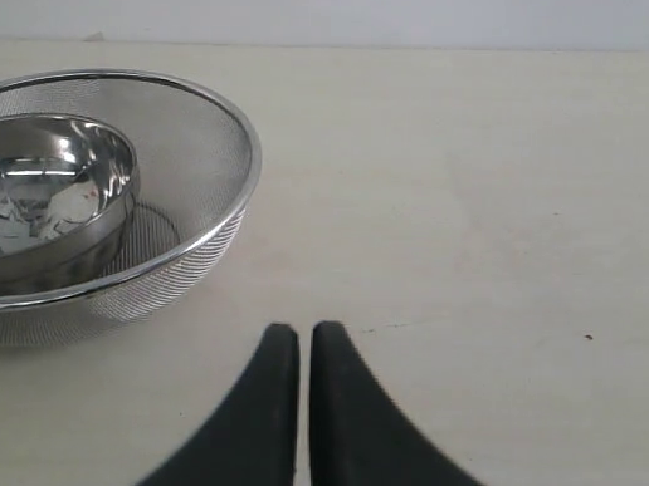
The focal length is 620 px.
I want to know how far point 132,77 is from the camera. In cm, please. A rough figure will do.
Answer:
about 41 centimeters
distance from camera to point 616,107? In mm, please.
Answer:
about 580 millimeters
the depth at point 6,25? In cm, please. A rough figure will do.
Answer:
about 63 centimeters
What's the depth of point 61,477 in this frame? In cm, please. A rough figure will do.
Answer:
about 28 centimeters
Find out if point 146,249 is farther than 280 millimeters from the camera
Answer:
yes
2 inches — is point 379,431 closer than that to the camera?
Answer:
no
